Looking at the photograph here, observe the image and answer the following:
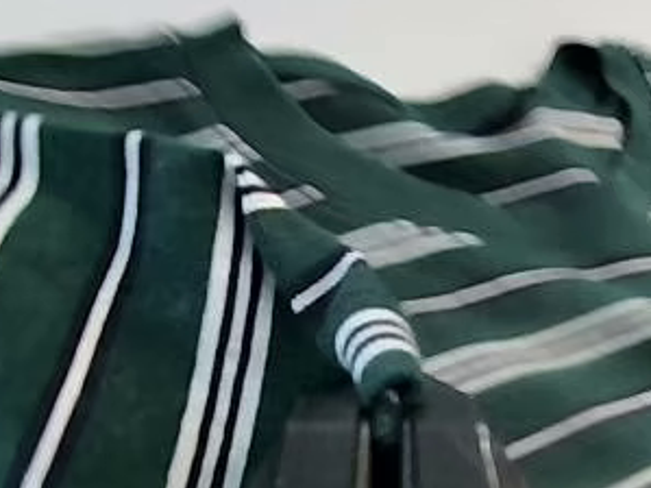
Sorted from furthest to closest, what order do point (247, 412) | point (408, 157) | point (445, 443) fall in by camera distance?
point (408, 157) → point (247, 412) → point (445, 443)

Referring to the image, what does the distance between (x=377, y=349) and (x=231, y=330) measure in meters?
0.027

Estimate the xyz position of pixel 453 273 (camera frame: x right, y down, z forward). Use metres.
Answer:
(0.029, 0.007, 0.144)

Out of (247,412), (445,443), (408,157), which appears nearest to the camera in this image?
(445,443)

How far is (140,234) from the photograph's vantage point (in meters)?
0.113

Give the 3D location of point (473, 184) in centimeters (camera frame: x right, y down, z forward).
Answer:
(3.8, -1.5, 17.1)

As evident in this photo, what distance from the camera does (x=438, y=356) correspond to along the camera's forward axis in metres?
0.123

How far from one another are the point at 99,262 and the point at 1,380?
2.5 cm

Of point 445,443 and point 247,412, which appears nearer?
point 445,443

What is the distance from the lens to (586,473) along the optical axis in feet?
0.373

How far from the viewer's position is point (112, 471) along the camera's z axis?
3.39 inches

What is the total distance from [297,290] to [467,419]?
0.136 ft

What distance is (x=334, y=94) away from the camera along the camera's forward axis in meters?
0.177

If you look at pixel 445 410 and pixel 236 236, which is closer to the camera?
pixel 445 410

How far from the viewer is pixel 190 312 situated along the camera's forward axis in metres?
0.105

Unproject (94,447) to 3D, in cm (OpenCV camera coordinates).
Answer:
(-3.1, 2.7, 8.8)

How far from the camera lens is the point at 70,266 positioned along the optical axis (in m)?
0.105

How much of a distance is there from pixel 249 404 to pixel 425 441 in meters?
0.037

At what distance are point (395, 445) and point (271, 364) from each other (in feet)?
0.115

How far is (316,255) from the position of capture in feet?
0.364

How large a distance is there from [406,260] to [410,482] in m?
0.085

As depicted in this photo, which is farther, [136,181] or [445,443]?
[136,181]

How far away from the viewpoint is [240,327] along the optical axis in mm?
104
